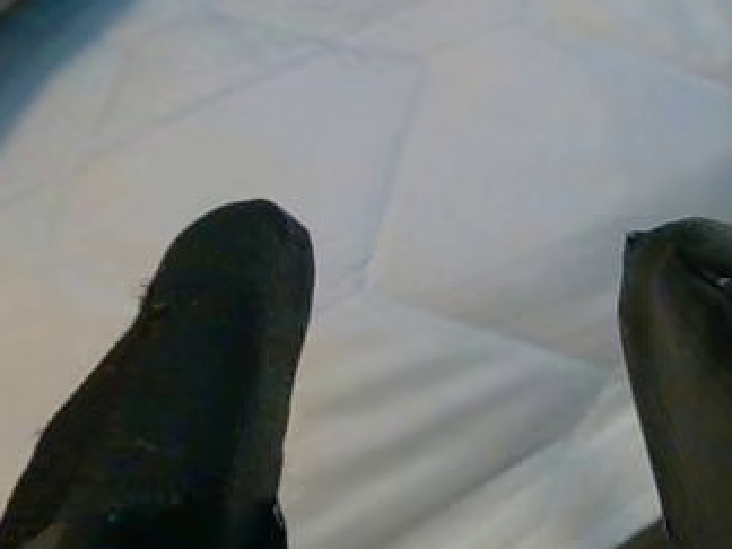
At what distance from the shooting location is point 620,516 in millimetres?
342

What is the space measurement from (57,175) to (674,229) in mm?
289

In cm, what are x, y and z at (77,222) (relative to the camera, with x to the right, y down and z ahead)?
(-10.5, -1.9, 33.8)

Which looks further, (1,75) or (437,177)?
(1,75)

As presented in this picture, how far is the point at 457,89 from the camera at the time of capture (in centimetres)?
32.7

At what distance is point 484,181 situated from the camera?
0.320m

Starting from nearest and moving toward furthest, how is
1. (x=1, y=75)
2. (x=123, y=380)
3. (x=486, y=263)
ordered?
1. (x=123, y=380)
2. (x=486, y=263)
3. (x=1, y=75)

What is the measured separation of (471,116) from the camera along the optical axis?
325 millimetres

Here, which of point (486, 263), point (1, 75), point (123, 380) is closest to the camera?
point (123, 380)

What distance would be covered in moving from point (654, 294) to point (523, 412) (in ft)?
0.787

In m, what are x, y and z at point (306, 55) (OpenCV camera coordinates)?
(-0.022, -0.082, 0.340)

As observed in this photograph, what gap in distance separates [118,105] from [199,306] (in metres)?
0.288

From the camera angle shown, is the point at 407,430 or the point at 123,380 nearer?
the point at 123,380

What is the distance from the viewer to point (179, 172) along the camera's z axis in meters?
0.336

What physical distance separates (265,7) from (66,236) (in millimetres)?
114

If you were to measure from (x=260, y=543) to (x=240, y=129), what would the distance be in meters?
0.273

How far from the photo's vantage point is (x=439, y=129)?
32.5cm

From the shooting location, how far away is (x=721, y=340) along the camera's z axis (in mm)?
79

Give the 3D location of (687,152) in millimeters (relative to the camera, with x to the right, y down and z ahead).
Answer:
(114, -43, 320)

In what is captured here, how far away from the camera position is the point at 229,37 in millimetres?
348

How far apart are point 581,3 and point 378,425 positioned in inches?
6.62

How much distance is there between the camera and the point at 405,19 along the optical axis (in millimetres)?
337

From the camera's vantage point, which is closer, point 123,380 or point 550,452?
point 123,380
